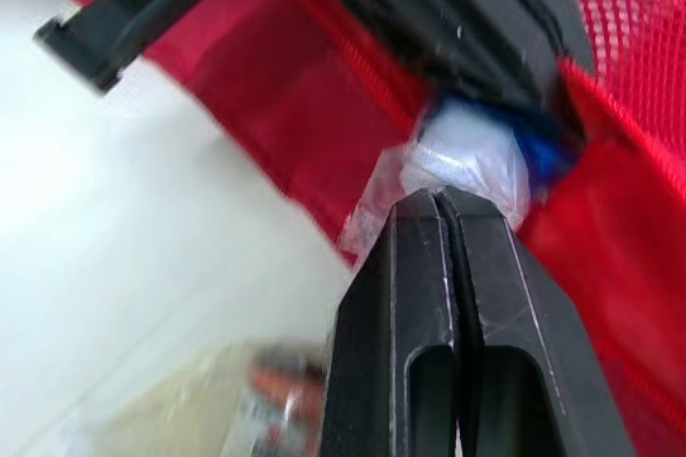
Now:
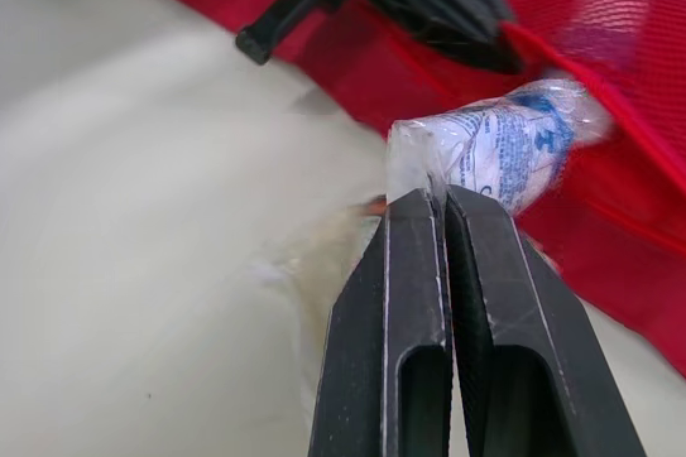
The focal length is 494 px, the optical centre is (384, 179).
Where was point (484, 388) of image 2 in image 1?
on the gripper
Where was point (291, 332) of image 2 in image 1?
out of view
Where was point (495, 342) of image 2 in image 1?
on the gripper
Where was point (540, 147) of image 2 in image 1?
hidden
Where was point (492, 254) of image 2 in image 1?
on the gripper
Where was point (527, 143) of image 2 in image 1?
hidden
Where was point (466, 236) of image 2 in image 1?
on the gripper
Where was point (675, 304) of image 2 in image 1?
out of view
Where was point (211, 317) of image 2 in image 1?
out of view
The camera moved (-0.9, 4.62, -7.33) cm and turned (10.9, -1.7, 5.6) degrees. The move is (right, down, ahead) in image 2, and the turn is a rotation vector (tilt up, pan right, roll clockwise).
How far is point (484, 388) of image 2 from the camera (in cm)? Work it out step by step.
Match in image 1: it moves with the camera, so can't triangulate
Estimated depth ≈ 6.1 cm
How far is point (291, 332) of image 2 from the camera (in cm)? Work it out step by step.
Match in image 1: out of view, so can't triangulate
Estimated depth ≈ 14.8 cm
